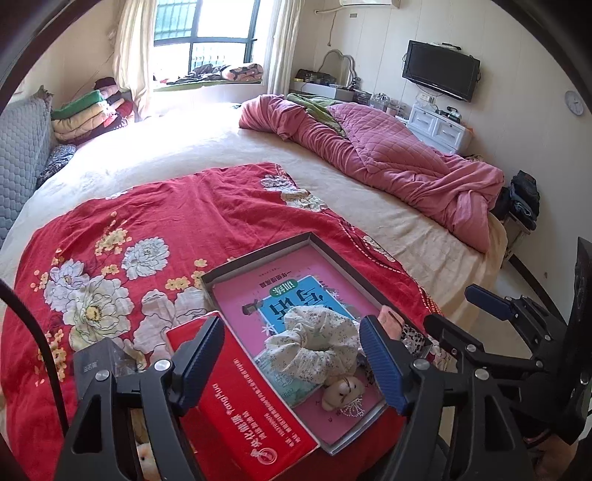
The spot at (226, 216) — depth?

The depth is 482 mm.

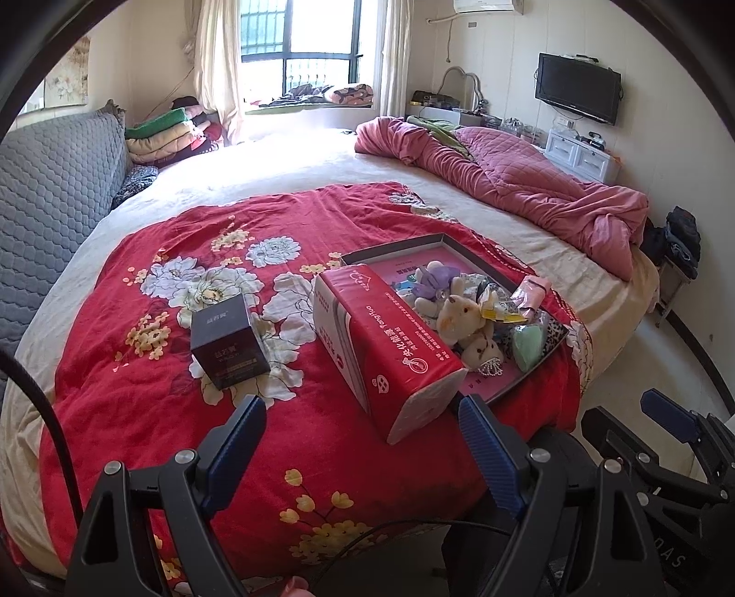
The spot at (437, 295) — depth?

The depth is 321 mm.

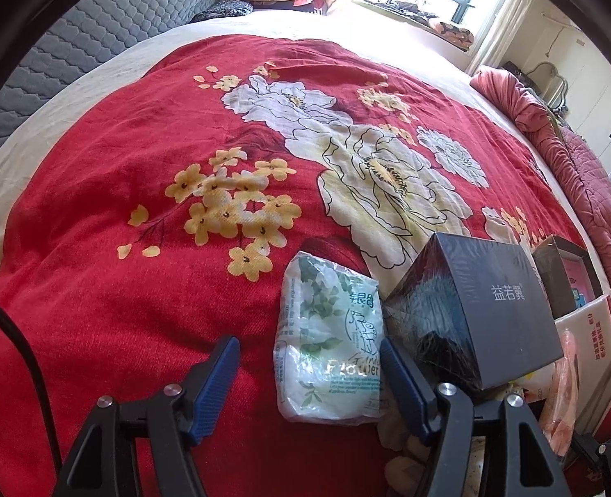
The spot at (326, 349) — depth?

The depth is 99 mm.

